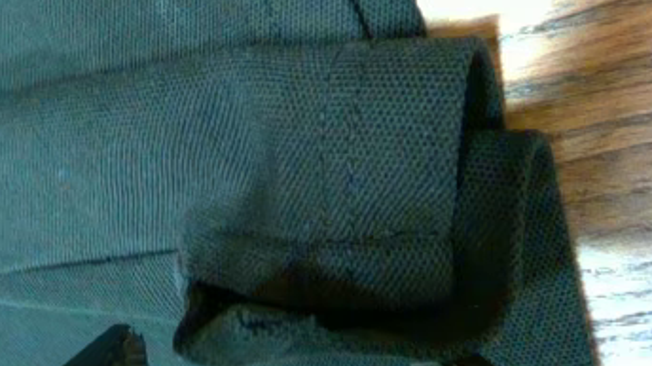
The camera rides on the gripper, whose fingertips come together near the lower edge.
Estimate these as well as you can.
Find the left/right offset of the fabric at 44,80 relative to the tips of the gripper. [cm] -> 5.0 cm to the left
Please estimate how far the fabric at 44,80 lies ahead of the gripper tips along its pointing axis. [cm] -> around 5.3 cm
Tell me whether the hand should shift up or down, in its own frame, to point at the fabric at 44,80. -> up
